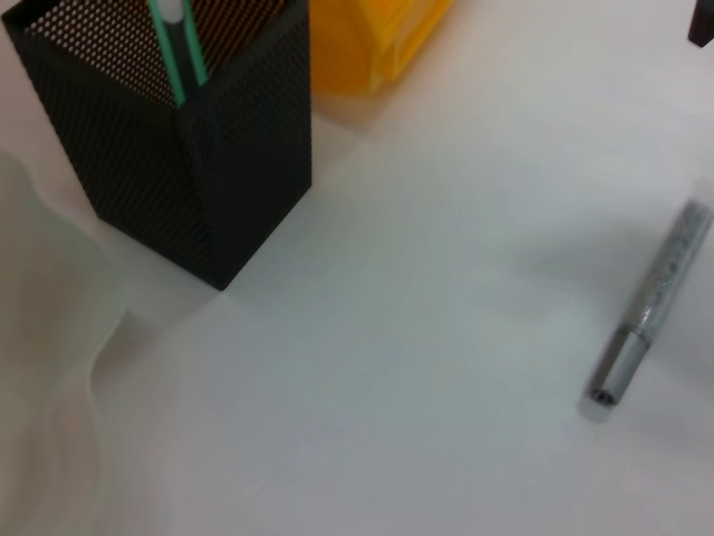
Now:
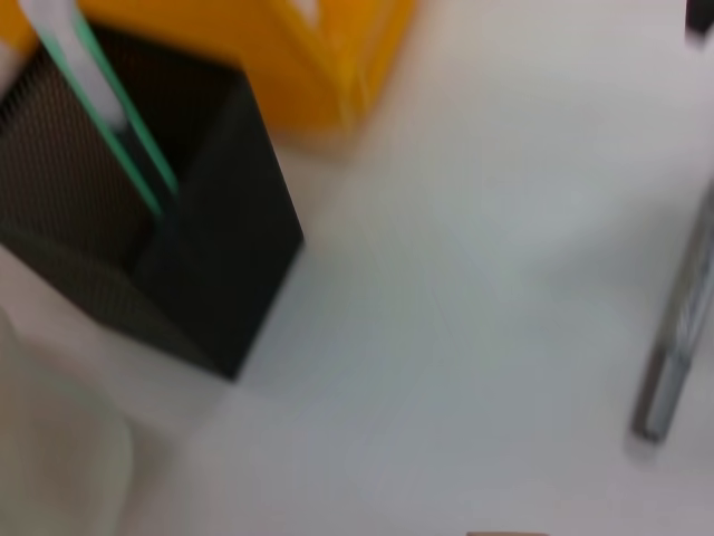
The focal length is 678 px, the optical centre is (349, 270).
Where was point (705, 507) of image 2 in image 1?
[647, 473]
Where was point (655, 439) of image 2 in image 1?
[609, 402]
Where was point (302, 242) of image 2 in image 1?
[310, 186]
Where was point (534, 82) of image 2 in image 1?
[544, 94]
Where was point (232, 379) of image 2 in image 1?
[221, 289]
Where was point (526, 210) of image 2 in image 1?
[520, 196]
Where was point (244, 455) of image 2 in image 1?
[222, 357]
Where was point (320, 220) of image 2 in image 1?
[331, 171]
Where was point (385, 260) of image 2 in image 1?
[385, 215]
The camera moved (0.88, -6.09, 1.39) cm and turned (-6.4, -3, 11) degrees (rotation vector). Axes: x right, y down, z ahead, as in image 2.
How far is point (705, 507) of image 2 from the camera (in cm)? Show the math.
Same point in image 1: (647, 473)
Lens distortion: small
Without the rotation = (647, 473) rotated by (6.4, 3, -11) degrees = (710, 334)
Disparity in y = 334 - 507 = -173 px
Pixels from centre = 334 - 270 = 64 px
Depth = (focal length · move down - pixels from centre · move ahead) / disparity = (678 · (-6.09) - 64 · 1.39) / (-173) = (-4129.02 - 88.96) / (-173) = -4217.98 / (-173) = 24.4 cm
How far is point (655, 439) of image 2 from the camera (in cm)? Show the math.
Same point in image 1: (609, 402)
Lens distortion: small
Without the rotation = (609, 402) rotated by (6.4, 3, -11) degrees = (661, 272)
Disparity in y = 272 - 439 = -167 px
Pixels from centre = 272 - 270 = 2 px
Depth = (focal length · move down - pixels from centre · move ahead) / disparity = (678 · (-6.09) - 2 · 1.39) / (-167) = (-4129.02 - 2.78) / (-167) = -4131.8 / (-167) = 24.7 cm
